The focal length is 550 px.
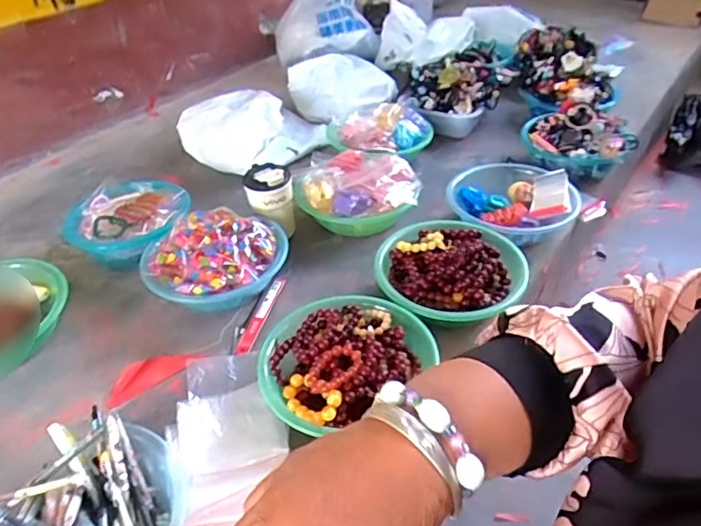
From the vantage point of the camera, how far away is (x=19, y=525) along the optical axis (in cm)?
57.7

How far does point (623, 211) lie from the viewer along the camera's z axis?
1.429m

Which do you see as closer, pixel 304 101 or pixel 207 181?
pixel 207 181

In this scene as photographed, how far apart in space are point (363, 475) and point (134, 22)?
5.304 feet

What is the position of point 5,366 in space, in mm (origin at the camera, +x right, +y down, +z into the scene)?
(-539, 161, 858)

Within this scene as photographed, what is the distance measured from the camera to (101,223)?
3.282 ft

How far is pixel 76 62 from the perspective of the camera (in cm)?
144.4

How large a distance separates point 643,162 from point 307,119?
96.9cm

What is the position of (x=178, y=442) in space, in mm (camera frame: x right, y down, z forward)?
(-218, 227, 693)

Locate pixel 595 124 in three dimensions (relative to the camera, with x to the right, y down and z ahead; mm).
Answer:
(499, -282, 1117)

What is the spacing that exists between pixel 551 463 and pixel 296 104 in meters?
1.379

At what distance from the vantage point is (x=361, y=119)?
1255 mm

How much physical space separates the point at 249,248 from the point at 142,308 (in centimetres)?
22.3

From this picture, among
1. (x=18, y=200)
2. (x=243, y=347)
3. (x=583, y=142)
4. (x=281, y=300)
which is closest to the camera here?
(x=243, y=347)

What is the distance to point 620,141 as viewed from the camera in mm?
1112

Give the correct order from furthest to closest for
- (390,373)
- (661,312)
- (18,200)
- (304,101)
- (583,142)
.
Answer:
(304,101) → (18,200) → (583,142) → (390,373) → (661,312)

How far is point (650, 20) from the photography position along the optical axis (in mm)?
1878

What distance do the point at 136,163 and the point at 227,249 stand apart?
71.3 cm

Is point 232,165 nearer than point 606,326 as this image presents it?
No

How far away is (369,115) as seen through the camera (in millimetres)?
1256

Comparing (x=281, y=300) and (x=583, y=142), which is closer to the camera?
(x=281, y=300)

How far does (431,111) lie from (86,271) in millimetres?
858

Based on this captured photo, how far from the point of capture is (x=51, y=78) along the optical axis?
1.400m
